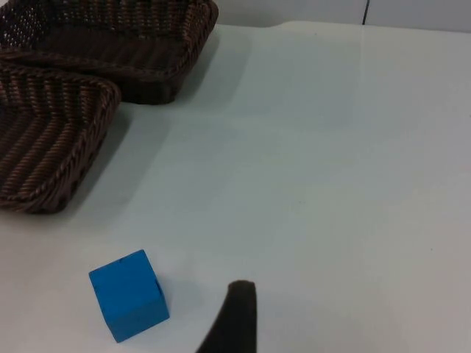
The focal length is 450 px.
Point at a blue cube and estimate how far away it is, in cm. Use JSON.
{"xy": [129, 303], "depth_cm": 36.5}
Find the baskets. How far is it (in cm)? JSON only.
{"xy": [157, 62], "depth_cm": 62.6}
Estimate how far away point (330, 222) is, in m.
0.470
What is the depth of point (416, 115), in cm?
57.5
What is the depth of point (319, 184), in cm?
50.4
